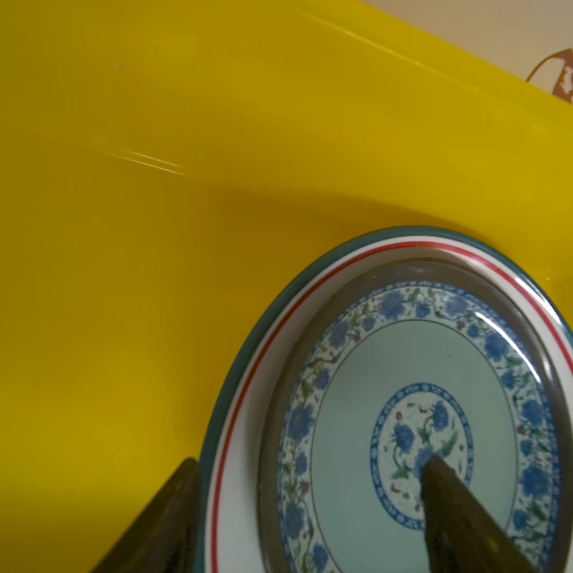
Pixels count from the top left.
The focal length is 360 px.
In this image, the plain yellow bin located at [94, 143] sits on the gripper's left.
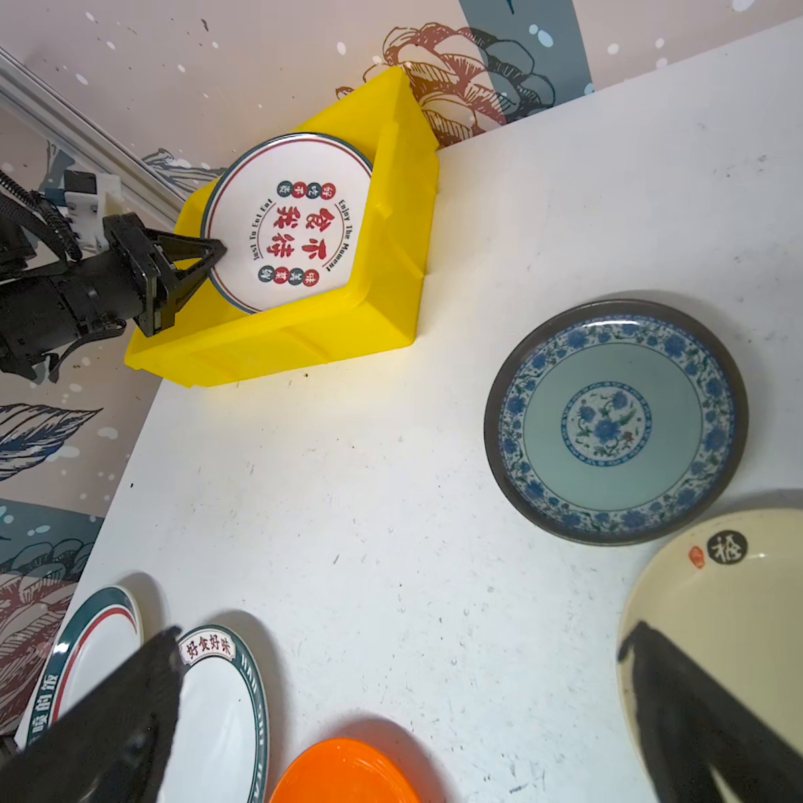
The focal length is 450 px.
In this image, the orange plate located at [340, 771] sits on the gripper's left.
